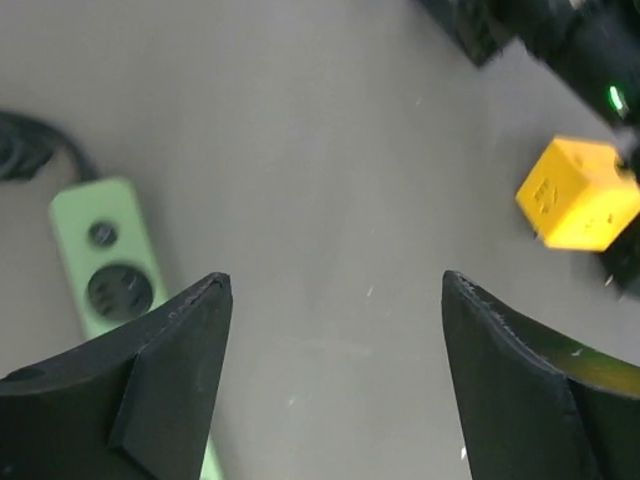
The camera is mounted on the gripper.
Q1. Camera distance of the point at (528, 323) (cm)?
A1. Around 10.0 cm.

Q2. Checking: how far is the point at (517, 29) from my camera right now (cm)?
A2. 27.2 cm from the camera.

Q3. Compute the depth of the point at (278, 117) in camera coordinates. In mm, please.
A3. I'd say 346 mm.

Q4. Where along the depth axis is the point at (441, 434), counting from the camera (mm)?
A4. 367 mm or so.

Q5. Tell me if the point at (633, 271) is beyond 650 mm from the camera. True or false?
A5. false

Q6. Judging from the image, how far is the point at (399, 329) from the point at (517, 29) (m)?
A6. The distance is about 0.216 m.

